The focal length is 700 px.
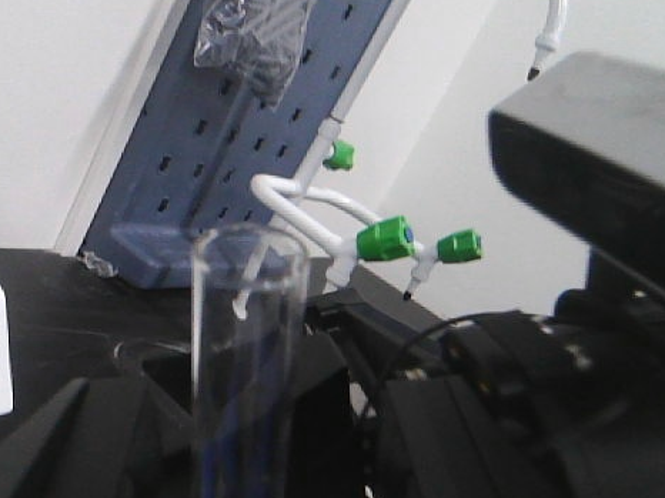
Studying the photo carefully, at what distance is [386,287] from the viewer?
1.497 meters

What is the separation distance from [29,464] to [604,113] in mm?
119

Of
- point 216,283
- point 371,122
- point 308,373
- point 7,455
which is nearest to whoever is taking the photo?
point 7,455

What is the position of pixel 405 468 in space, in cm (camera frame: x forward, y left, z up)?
(9.1, -0.9, -2.8)

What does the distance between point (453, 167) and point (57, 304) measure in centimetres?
97.9

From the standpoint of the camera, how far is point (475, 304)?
147.7 cm

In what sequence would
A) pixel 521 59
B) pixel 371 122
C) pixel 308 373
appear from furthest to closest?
pixel 521 59 > pixel 371 122 > pixel 308 373

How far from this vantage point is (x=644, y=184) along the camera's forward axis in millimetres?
125

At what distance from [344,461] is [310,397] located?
0.088 ft

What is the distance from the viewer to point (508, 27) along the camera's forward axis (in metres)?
1.435

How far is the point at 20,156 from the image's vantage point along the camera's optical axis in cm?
69.4

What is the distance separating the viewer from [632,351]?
19.3cm

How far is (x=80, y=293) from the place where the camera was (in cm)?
73.8

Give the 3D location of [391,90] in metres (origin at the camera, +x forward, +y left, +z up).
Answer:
(1.296, -0.106, 0.287)

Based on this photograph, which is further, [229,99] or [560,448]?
[229,99]

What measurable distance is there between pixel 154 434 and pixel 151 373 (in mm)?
602

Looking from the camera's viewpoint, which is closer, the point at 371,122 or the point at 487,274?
the point at 371,122

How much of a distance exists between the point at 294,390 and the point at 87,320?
516 mm

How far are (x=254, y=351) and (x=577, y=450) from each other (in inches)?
4.03

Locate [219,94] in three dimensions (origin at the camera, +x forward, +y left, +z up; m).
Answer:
(0.850, 0.139, 0.188)

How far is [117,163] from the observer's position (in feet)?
2.588

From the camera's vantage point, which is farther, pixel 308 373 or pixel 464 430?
pixel 308 373

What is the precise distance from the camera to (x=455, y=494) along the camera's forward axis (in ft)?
0.282
